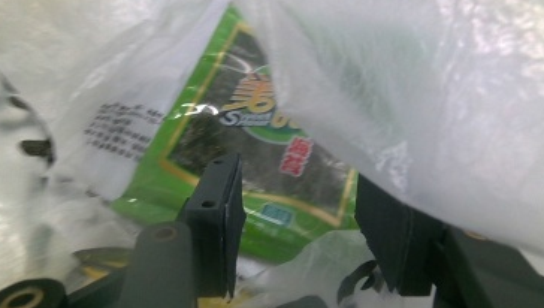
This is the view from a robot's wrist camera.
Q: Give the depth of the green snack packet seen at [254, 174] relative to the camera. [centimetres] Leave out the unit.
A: 14.9
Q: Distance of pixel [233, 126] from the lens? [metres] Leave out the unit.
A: 0.160
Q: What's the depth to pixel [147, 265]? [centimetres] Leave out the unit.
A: 5.7
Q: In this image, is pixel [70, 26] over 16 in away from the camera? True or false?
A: False
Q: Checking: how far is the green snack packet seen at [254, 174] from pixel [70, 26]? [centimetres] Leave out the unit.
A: 16.2
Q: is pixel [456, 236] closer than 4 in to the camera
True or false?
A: True
